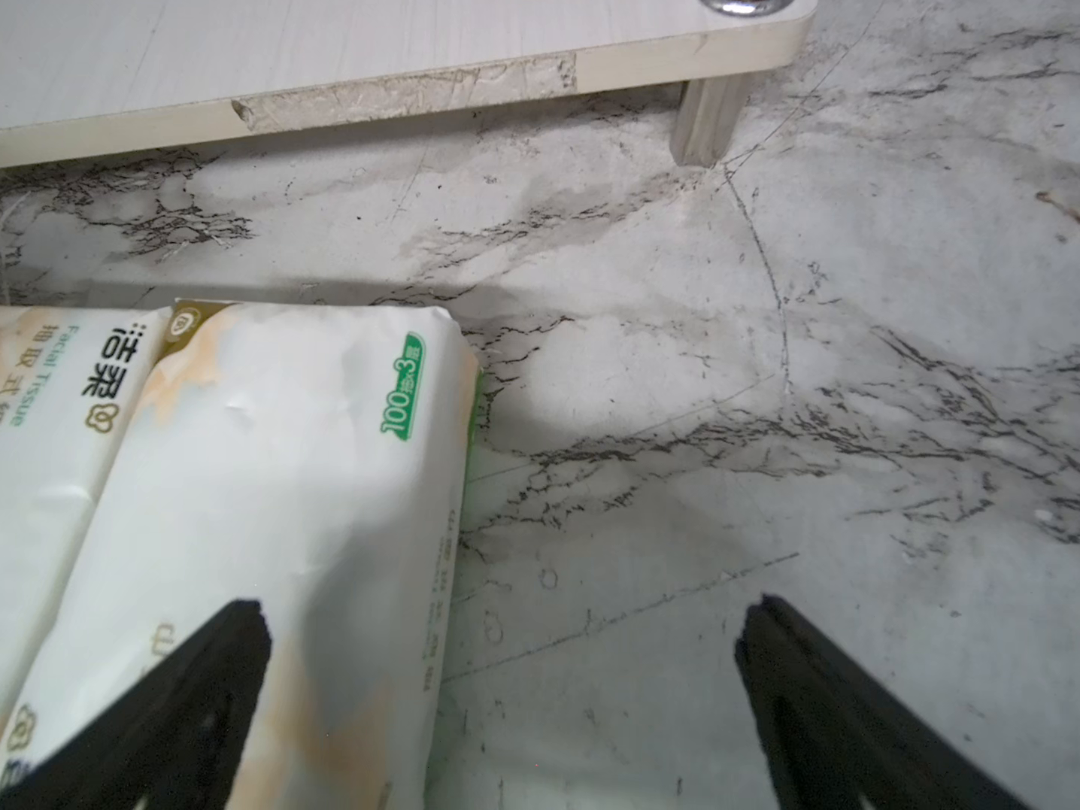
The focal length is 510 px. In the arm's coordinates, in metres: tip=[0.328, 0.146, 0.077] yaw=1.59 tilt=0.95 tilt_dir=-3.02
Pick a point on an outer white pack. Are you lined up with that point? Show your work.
Outer white pack: at (283, 495)
Spot straight below the gripper: (534, 633)
Gap right in the image ≈ -0.056 m
Gap up in the image ≈ 0.026 m
Image right, in the arm's axes = (cos(yaw), sin(yaw)) = (cos(1.59), sin(1.59)) = (-0.019, 1.000)
Image up, in the arm's axes = (-sin(yaw), cos(yaw)) = (-1.000, -0.019)
Move = gap right · image right + gap up · image up = -0.056 · (-0.019, 1.000) + 0.026 · (-1.000, -0.019) = (-0.025, -0.056) m
Target = tip + move = (0.328, 0.146) + (-0.025, -0.056) = (0.303, 0.090) m
Length of the move = √((-0.025)² + (-0.056)²) = 0.061 m
Lined up (within 0.02 m)? 0.061 ≥ 0.02, so no
